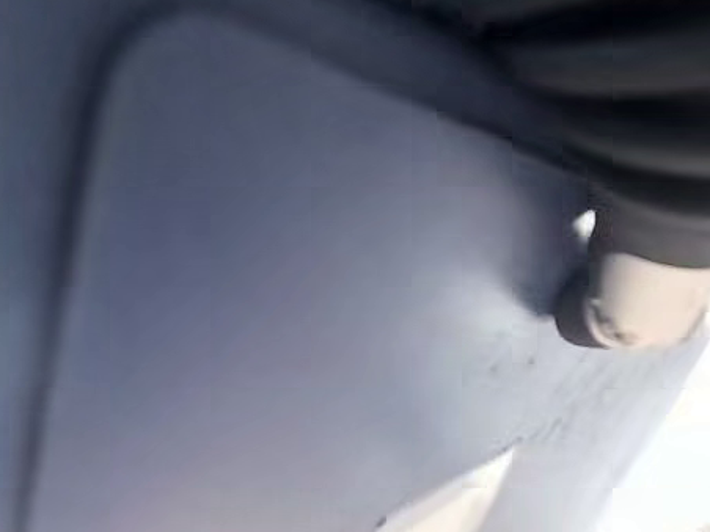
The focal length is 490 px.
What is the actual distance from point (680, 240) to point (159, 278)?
0.072m

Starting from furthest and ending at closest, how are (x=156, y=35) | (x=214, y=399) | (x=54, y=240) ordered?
1. (x=214, y=399)
2. (x=54, y=240)
3. (x=156, y=35)

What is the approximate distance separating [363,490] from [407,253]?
8.0cm

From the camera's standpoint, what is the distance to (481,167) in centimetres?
7.1

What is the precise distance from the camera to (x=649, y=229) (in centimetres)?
6.6

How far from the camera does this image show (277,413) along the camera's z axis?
10.4 cm

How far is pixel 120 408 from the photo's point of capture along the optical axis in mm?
85

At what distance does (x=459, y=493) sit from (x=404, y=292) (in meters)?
0.064

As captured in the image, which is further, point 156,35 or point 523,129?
point 523,129

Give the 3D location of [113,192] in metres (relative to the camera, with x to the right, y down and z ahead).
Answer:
(-0.031, -0.009, 0.062)

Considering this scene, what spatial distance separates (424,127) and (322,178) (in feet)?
0.047

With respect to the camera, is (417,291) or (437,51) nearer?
(437,51)

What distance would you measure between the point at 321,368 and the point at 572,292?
0.053 meters

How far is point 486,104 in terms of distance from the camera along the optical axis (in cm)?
6.5

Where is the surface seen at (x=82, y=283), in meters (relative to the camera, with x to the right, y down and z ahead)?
(-0.041, 0.003, 0.072)

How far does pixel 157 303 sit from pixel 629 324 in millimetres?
76

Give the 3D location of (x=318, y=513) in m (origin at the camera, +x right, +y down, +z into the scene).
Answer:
(-0.011, 0.071, 0.137)

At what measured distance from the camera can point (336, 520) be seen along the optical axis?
14.4 centimetres

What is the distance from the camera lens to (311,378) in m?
0.105

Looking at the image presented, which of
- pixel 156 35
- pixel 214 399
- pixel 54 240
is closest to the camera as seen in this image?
pixel 156 35

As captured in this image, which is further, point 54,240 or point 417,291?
point 417,291

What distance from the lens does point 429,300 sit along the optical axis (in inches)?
4.12

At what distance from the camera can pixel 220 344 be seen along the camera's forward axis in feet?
0.284
